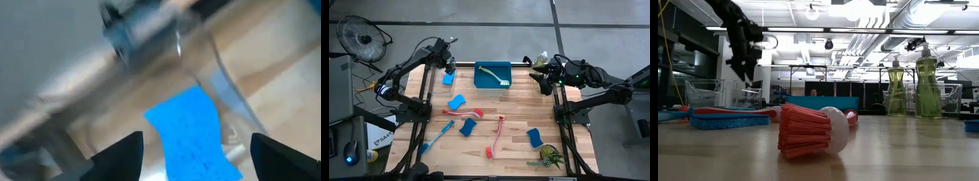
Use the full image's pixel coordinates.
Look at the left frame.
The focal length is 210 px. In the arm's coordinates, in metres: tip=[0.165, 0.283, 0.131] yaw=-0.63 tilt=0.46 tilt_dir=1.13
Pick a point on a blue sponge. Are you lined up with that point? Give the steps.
Blue sponge: pixel (194, 148)
Where the gripper would land: (202, 137)
Gap right in the picture ≈ -0.008 m
Gap up in the picture ≈ -0.011 m
Picture right, in the arm's axes = (cos(yaw), sin(yaw)) = (cos(-0.63), sin(-0.63)) = (0.808, -0.589)
Picture up, in the arm's axes = (-sin(yaw), cos(yaw)) = (0.589, 0.808)
Move = gap right * picture right + gap up * picture up = -0.008 * (0.808, -0.589) + (-0.011) * (0.589, 0.808) = (-0.013, -0.004) m
Goal = tip + move = (0.165, 0.283) + (-0.013, -0.004) = (0.152, 0.279) m
Length of the move = sqrt((-0.013)^2 + (-0.004)^2) = 0.014 m
Lined up (within 0.02 m)? 0.014 < 0.02, so yes
